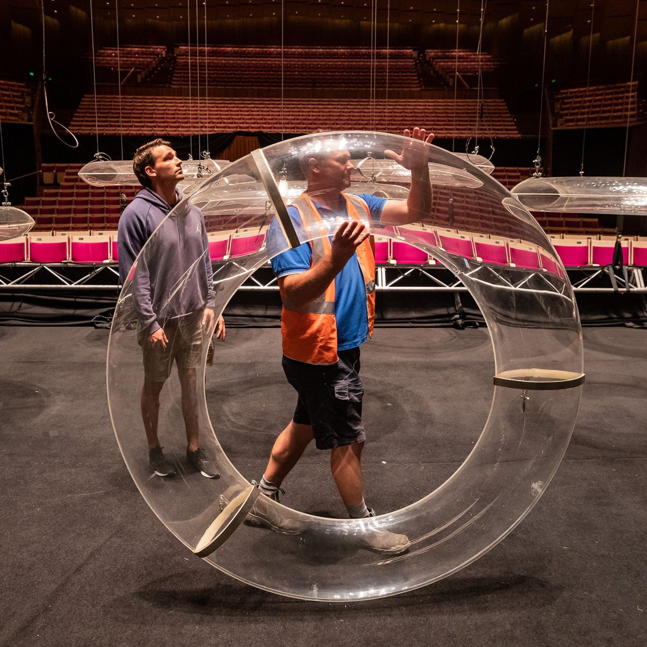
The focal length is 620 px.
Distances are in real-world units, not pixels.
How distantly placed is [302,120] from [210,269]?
14.2 m

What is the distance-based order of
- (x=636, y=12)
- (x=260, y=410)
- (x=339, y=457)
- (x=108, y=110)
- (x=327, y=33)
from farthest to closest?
(x=327, y=33) > (x=108, y=110) > (x=636, y=12) > (x=260, y=410) > (x=339, y=457)

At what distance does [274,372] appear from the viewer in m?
4.88

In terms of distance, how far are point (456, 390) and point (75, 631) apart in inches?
119

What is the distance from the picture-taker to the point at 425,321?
21.9ft

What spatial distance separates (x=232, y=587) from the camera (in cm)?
212

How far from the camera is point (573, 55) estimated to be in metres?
15.0

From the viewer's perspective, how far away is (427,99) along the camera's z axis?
15953mm

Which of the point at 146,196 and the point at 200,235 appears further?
the point at 146,196

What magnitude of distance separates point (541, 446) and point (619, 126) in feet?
40.7

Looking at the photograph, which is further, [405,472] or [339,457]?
[405,472]

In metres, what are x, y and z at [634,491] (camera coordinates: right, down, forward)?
(1.43, 0.77, 2.86)

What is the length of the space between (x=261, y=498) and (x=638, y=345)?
4.88 m

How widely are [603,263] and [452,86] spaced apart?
11.4 meters

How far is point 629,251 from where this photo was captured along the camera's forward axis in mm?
7109

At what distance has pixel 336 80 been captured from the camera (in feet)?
55.5

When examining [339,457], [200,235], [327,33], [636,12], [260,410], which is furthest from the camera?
[327,33]

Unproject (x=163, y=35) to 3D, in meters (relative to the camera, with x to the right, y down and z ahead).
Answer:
(-4.67, -8.40, 18.12)

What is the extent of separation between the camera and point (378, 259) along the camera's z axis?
286 inches

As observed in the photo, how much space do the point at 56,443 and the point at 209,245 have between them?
7.29 feet

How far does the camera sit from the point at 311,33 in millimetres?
18266

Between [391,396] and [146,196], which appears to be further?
[391,396]

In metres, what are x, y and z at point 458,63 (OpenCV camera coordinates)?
(3.78, -7.28, 17.42)
